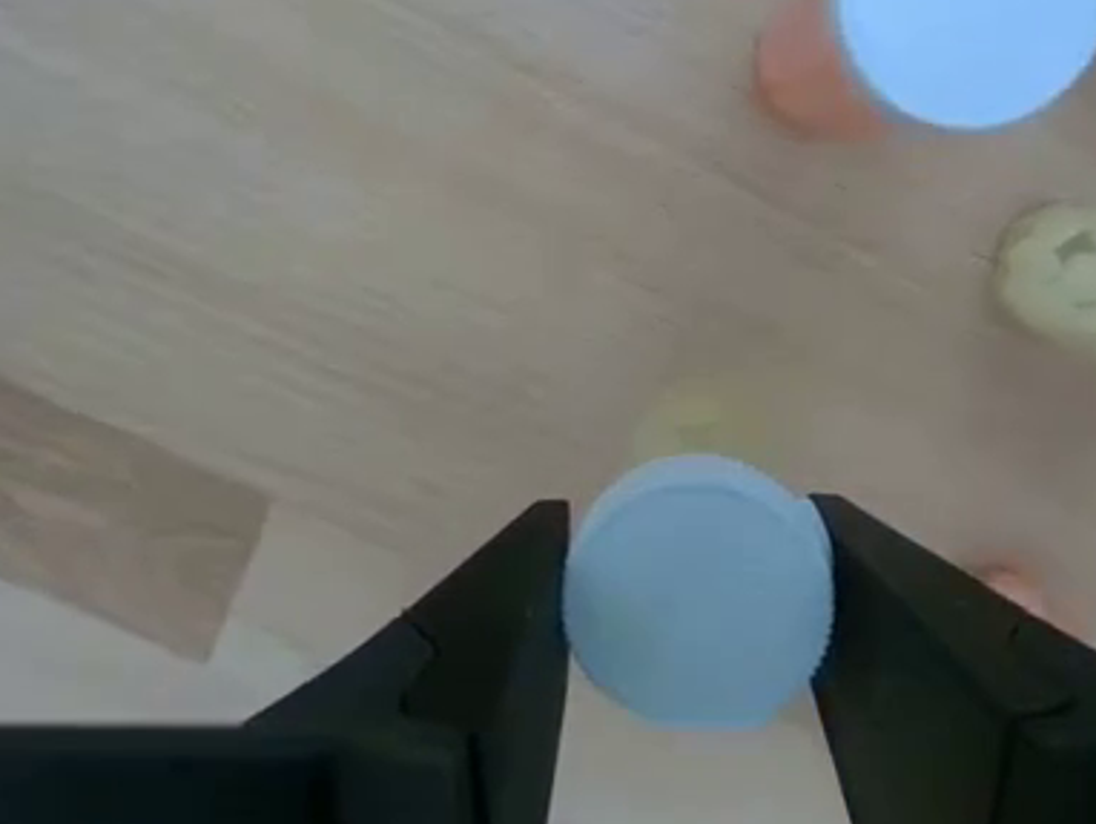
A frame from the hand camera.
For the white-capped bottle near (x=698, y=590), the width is 2.5 cm.
